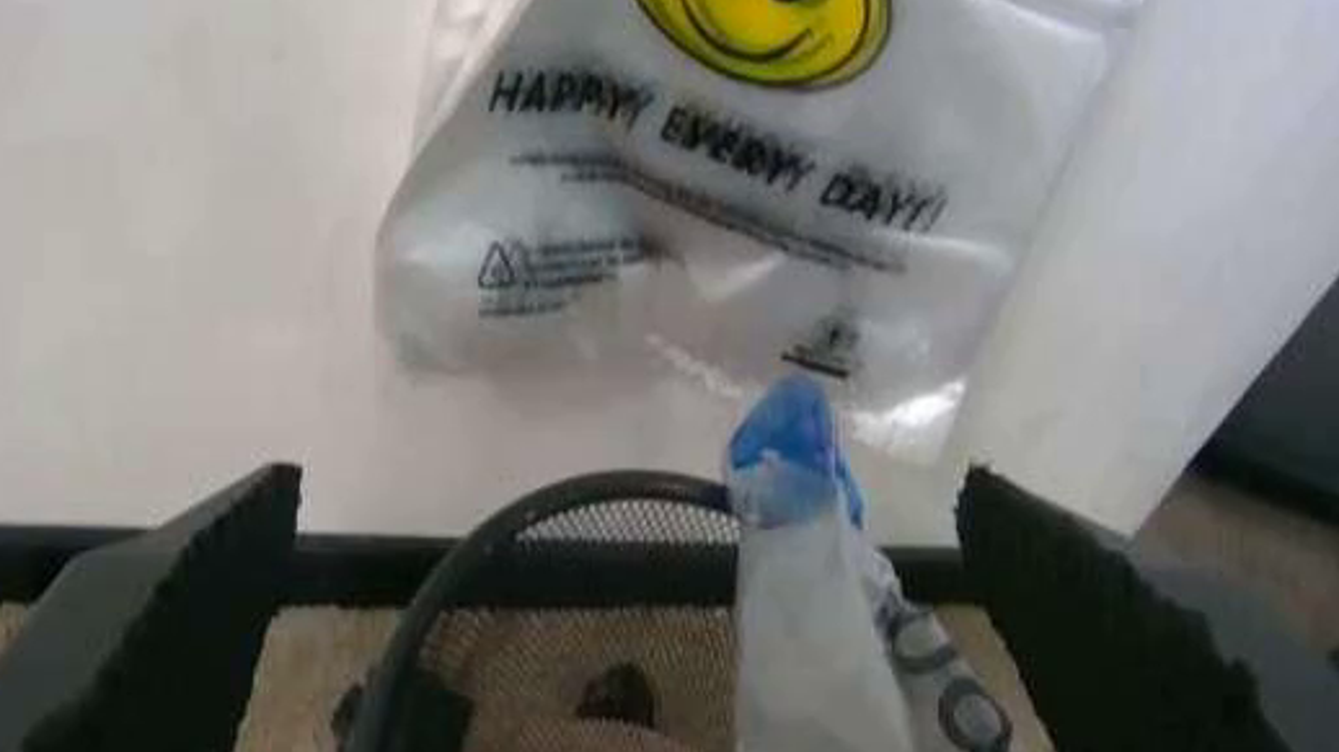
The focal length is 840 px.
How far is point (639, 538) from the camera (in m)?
0.598
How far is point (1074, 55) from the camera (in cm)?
37.1
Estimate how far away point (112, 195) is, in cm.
39.4
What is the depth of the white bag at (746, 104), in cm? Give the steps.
Real span ≈ 29.6 cm
Opposite edges: (431, 47), (1062, 163)
Apparent span = √((1062 − 431)² + (163 − 47)²) = 642 px
Distance from the camera = focal length × real span / apparent span = 840 × 29.6 / 642 = 38.7 cm
